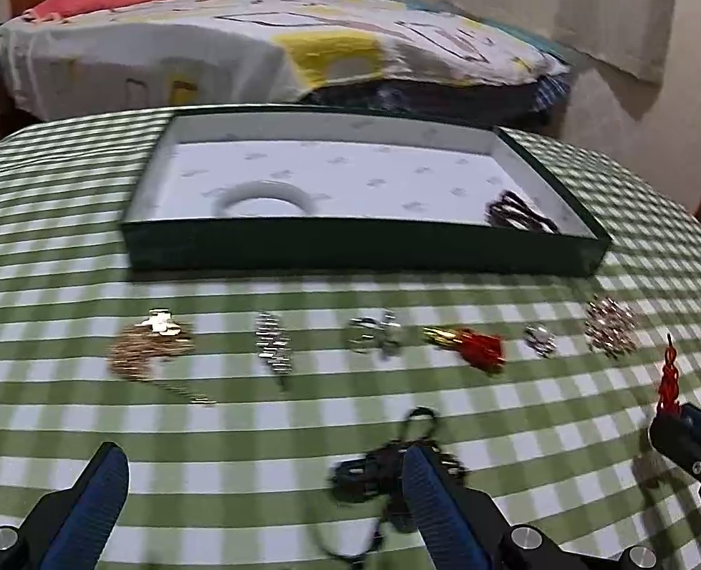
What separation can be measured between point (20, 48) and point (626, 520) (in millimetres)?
2042

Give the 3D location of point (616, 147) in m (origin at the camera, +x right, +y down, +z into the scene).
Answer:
(1.106, -0.576, 1.504)

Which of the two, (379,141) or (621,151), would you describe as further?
(621,151)

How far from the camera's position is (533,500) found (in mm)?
165

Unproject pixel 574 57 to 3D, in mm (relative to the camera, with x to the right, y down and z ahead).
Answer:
(934, -916, 1436)

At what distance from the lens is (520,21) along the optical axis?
4.726 feet

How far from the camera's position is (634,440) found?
7.74 inches

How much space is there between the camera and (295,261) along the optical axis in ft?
0.836

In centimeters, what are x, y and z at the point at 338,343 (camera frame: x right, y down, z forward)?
(-0.6, 2.9, 22.0)

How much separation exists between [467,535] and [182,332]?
0.173m

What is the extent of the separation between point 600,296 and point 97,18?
1578 mm

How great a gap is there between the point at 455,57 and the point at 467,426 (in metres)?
0.960

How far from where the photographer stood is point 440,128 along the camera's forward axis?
43.2cm

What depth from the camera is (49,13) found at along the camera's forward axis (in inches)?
54.33

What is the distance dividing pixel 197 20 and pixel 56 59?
68.3 cm

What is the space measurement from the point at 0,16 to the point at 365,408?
2.485 meters

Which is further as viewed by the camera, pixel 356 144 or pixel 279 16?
pixel 279 16

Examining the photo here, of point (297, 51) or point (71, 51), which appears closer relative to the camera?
point (297, 51)

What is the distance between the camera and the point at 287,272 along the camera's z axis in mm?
257

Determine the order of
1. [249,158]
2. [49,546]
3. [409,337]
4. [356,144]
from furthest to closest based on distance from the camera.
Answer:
[356,144] → [249,158] → [409,337] → [49,546]

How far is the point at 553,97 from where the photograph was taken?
4.482 feet

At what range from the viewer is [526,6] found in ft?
4.539

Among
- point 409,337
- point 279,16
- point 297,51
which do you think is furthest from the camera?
point 279,16
